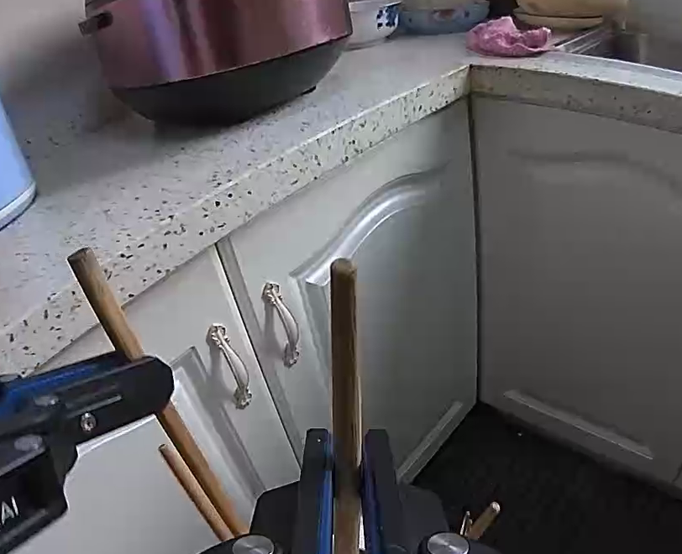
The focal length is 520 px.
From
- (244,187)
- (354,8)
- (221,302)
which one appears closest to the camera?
(244,187)

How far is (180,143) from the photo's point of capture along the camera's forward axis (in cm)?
55.3

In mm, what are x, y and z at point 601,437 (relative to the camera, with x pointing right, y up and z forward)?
(494, -295, 856)

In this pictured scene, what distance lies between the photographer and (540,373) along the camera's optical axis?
90.4 cm

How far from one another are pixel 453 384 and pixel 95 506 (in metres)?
0.699

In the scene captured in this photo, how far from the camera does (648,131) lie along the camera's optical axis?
54.1 cm

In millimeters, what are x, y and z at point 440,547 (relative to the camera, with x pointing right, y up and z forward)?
(16, -44, 75)

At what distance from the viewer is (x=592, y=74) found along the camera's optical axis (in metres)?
0.550

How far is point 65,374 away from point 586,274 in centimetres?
74.0

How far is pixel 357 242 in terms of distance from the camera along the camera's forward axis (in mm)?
603

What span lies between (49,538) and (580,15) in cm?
105.8

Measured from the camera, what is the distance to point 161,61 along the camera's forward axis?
49.6cm

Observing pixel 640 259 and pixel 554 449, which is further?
pixel 554 449

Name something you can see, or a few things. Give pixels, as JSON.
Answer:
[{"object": "lighter wooden handle", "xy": [346, 357]}]

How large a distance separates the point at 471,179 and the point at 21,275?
626mm

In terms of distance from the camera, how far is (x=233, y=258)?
46.8 centimetres

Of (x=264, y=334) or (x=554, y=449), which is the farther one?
(x=554, y=449)

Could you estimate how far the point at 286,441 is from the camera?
60.4cm
